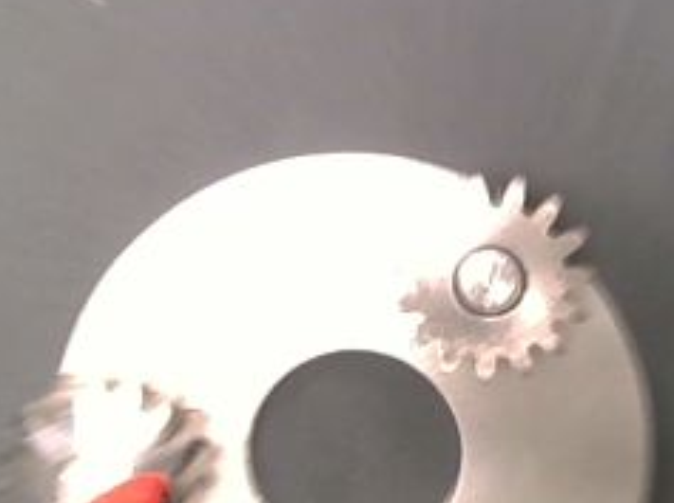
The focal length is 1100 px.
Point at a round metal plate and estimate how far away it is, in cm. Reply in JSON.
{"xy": [282, 265], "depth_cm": 24.4}
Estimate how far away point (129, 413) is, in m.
0.24
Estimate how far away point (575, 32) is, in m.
0.24
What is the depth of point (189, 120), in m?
0.25
